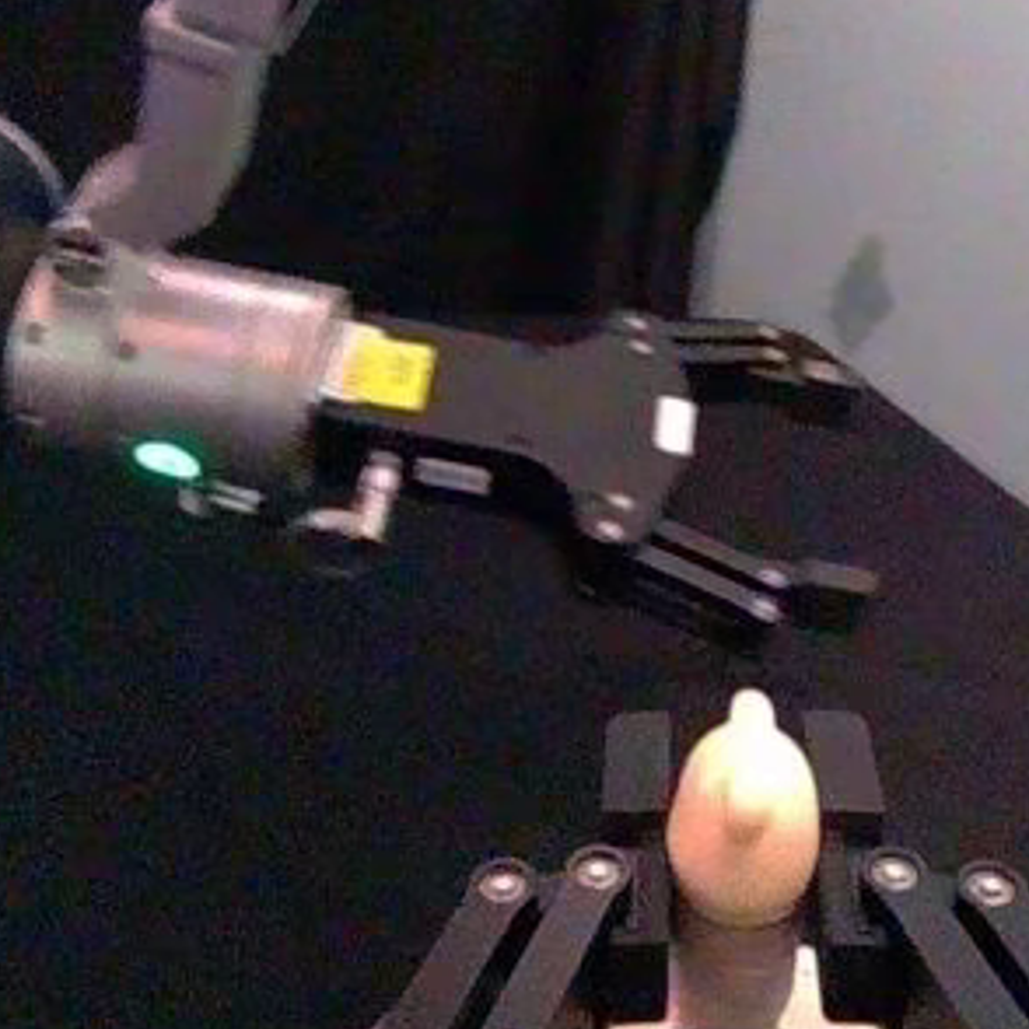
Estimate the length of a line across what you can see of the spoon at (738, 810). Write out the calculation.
Physical size: about 1.5 cm
Edge pixels: (670, 810), (820, 810)
Apparent size = 820 - 670 = 150 px
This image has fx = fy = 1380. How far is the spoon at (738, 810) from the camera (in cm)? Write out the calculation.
Distance from the camera = focal length * physical size / apparent size = 1380 * 1.5 / 150 = 13.8 cm
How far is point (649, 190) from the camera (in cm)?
100.2
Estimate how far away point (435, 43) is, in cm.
95.5
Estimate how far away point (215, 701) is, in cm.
46.5
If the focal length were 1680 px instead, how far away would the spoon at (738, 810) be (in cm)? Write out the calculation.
Distance from the camera = focal length * physical size / apparent size = 1680 * 1.5 / 150 = 16.8 cm
